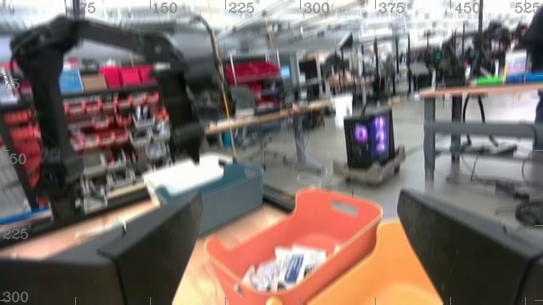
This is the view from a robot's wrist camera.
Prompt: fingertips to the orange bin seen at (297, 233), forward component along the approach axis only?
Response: 269mm.

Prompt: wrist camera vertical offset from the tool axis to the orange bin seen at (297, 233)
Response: 216mm down.

